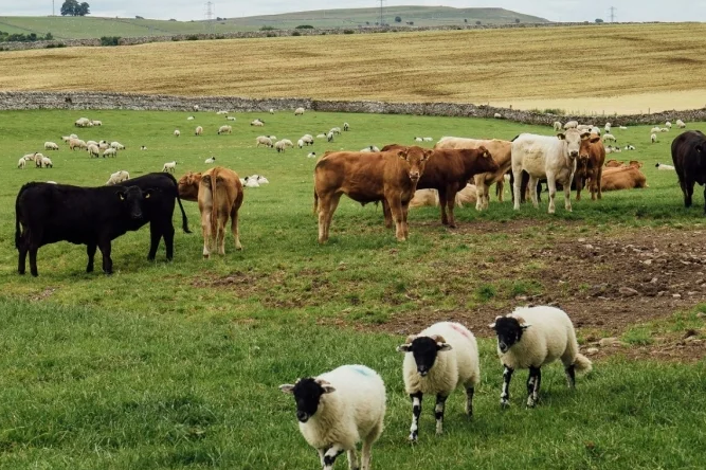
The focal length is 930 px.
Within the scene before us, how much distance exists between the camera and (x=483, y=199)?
2503 centimetres

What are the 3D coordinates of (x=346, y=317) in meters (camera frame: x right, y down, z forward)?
(-0.11, 1.37, 15.56)

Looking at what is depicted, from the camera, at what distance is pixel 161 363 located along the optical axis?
1152 cm

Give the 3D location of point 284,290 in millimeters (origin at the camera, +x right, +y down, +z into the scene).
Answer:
(-1290, 1042, 17428)

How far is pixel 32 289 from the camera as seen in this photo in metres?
18.7

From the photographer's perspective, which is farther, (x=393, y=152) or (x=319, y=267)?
(x=393, y=152)

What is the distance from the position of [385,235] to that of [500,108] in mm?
37244

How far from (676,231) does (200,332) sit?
11.6 metres

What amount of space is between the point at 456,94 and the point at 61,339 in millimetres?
59488

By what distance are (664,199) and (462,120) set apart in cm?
3215

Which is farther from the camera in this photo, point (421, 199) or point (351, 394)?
point (421, 199)

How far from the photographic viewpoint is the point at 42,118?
5577cm

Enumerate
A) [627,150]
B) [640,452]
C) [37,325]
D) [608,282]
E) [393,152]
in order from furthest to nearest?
[627,150]
[393,152]
[608,282]
[37,325]
[640,452]

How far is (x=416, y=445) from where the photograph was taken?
842cm

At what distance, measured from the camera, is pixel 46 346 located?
12220 mm

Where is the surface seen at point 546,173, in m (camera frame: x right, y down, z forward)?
(5.02, -1.61, 24.15)

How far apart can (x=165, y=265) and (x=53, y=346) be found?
27.0 feet

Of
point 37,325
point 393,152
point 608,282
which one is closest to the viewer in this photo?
point 37,325

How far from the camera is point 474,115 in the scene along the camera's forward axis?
57.9 metres

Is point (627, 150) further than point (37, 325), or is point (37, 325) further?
point (627, 150)

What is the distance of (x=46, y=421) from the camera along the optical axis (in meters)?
9.11

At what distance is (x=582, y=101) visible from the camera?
62447 mm

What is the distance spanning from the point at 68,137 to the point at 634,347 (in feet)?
134
